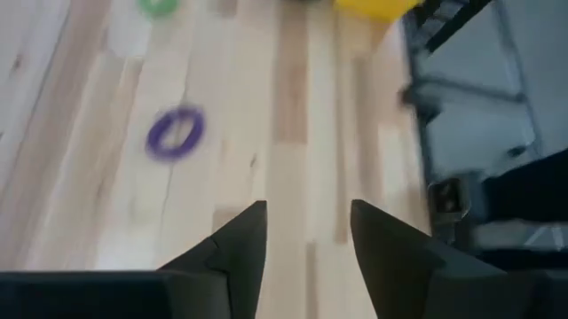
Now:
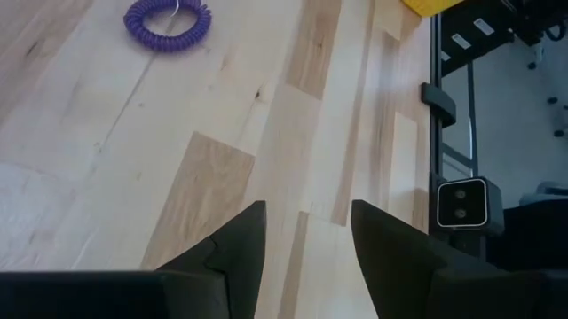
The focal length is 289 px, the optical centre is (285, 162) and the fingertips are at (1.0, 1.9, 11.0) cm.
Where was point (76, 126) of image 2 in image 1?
[139, 231]
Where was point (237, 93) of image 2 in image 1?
[237, 166]
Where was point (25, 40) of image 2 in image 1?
[94, 186]
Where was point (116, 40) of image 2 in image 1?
[146, 161]
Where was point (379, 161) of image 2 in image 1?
[369, 177]
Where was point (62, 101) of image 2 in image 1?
[126, 218]
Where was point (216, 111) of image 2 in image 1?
[226, 185]
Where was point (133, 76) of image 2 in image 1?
[164, 182]
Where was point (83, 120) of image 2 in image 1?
[142, 226]
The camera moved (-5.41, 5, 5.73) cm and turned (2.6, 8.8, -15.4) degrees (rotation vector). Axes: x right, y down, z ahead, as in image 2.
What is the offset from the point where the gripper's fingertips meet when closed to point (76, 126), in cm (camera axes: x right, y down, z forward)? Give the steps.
In image 1: (139, 231)
Lens distortion: small
Without the rotation = (139, 231) rotated by (-2.6, -8.8, 15.4) degrees = (60, 200)
Shift in y = 200 - 126 = 74 px
Pixels from centre = 200 - 162 = 38 px
Depth = (focal length · move down - pixels from centre · move ahead) / shift = (289 · 5 - 38 · 5.73) / 74 = (1445 - 217.74) / 74 = 1227.26 / 74 = 16.6 cm
Right of the camera ≈ -12.2 cm
Down from the camera ≈ -2.1 cm
Offset = (right, down, depth) - fingertips = (-12.2, -2.1, 16.6) - (1.0, 1.9, 11.0) = (-13.2, -4.0, 5.6) cm
Would closing now pinch that exact spot? no
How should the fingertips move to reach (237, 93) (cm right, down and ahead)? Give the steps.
In image 1: (237, 166)
Lens distortion: small
Without the rotation = (237, 166) rotated by (-2.6, -8.8, 15.4) degrees = (189, 160)
Shift in y = 160 - 93 = 67 px
Pixels from centre = 160 - 162 = -2 px
Depth = (focal length · move down - pixels from centre · move ahead) / shift = (289 · 5 - (-2) · 5.73) / 67 = (1445 - (-11.46)) / 67 = 1456.46 / 67 = 21.7 cm
Right of the camera = (x - centre x) · depth / focal length = (237 - 285) · 21.7 / 289 = -3.6 cm
Down from the camera = (y - centre y) · depth / focal length = (93 - 162) · 21.7 / 289 = -5.2 cm
Offset = (right, down, depth) - fingertips = (-3.6, -5.2, 21.7) - (1.0, 1.9, 11.0) = (-4.6, -7.1, 10.7) cm
Would closing now pinch that exact spot? no
